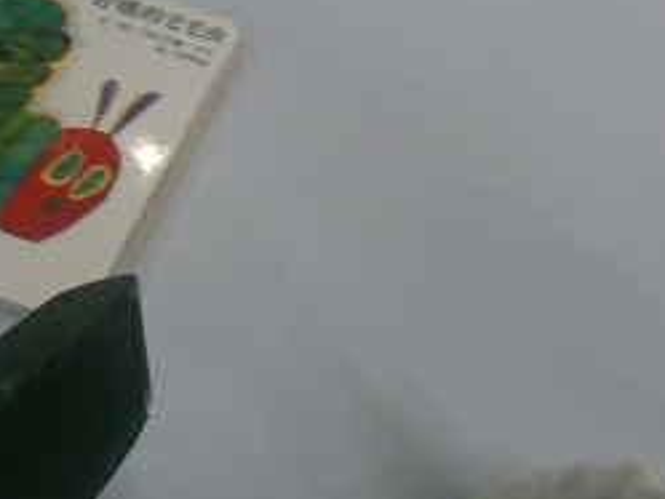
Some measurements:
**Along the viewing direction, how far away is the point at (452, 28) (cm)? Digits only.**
24.7

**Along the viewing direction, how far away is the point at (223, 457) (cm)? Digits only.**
16.0

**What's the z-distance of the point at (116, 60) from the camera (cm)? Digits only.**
21.2

